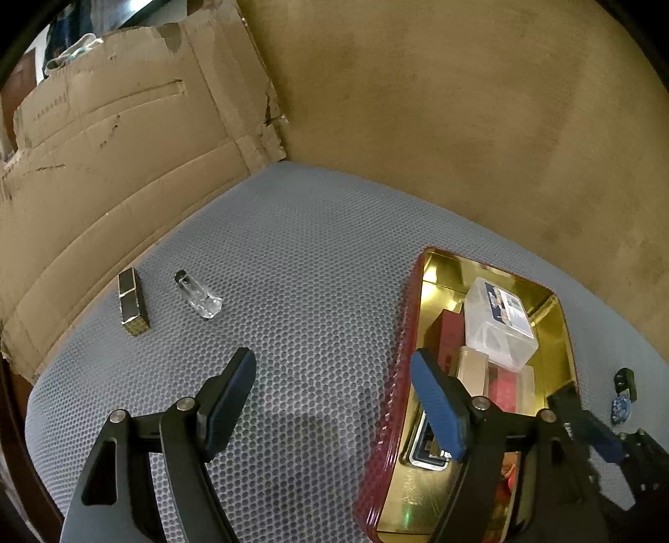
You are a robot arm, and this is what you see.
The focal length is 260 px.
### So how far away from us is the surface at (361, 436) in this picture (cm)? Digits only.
16.1

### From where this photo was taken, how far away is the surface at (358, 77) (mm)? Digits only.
261

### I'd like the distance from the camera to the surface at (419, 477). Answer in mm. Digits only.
142

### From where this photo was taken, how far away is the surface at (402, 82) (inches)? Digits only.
9.6

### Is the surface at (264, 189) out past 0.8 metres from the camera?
no

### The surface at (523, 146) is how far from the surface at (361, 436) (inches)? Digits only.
14.7

